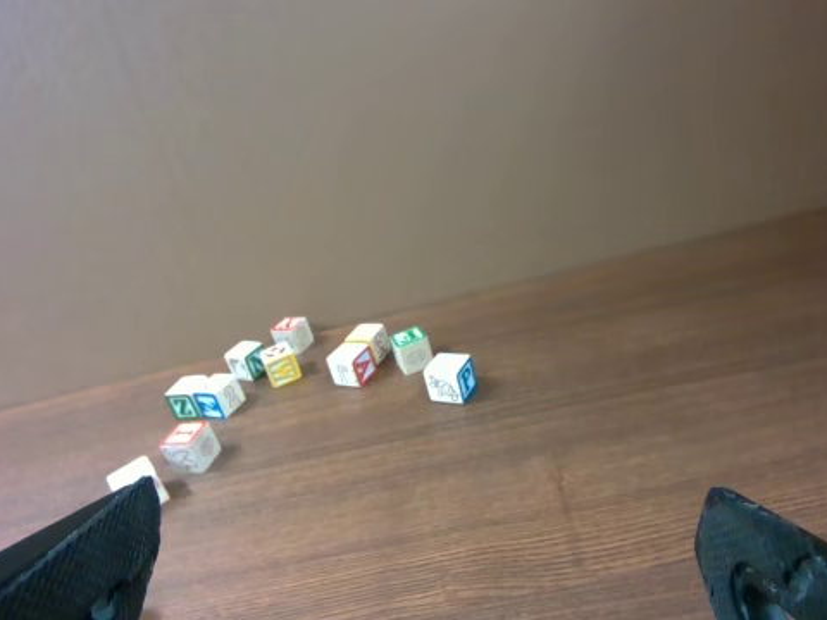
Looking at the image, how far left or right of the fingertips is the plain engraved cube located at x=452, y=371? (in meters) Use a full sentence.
Measured left/right from the fingertips, the plain engraved cube located at x=452, y=371 sits 0.017 m to the right.
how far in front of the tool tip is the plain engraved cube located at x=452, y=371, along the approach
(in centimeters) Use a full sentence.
In the pointing direction, the distance still to close between the jaws and the plain engraved cube located at x=452, y=371 is 31.3 cm.
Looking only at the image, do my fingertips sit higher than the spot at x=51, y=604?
Yes.
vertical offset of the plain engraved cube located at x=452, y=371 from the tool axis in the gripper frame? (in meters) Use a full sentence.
The TCP, moving up or down in gripper coordinates to center on the plain engraved cube located at x=452, y=371, needs to go 0.159 m down.
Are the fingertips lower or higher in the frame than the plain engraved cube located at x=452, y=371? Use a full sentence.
In the frame, the fingertips appear lower than the plain engraved cube located at x=452, y=371.
